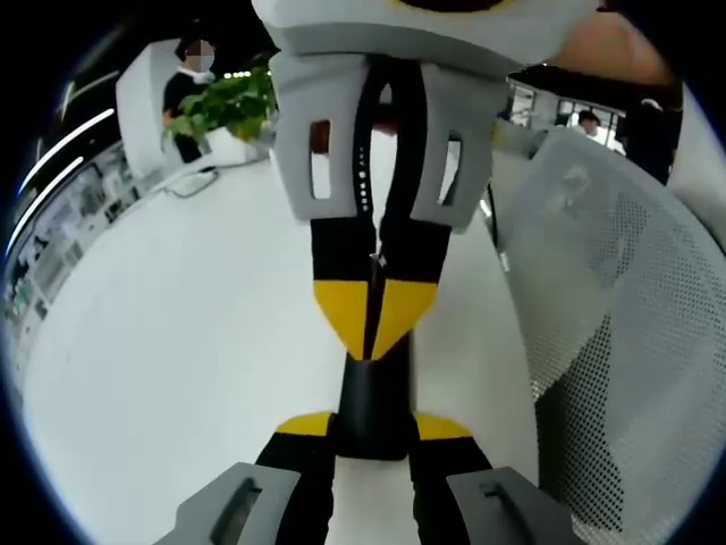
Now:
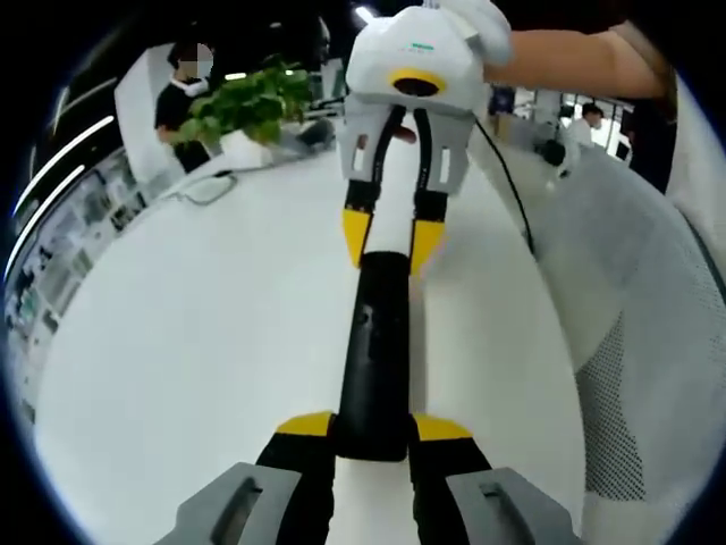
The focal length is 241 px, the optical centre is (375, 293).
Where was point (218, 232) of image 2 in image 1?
[192, 222]
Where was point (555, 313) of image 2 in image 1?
[511, 301]
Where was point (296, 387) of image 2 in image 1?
[222, 358]
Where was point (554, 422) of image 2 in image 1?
[497, 425]
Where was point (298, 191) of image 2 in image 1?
[269, 184]
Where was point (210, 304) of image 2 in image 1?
[171, 284]
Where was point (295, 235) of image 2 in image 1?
[254, 223]
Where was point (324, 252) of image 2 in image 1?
[275, 238]
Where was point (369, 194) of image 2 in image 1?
moved
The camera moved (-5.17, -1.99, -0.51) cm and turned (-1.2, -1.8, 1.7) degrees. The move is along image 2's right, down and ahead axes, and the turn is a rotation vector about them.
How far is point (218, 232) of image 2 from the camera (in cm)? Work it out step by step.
Same point in image 1: (192, 222)
Lens distortion: too large to triangulate
Depth ≈ 32.3 cm
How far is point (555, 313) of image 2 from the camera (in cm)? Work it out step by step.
Same point in image 1: (511, 301)
Lens distortion: too large to triangulate
Depth ≈ 18.4 cm
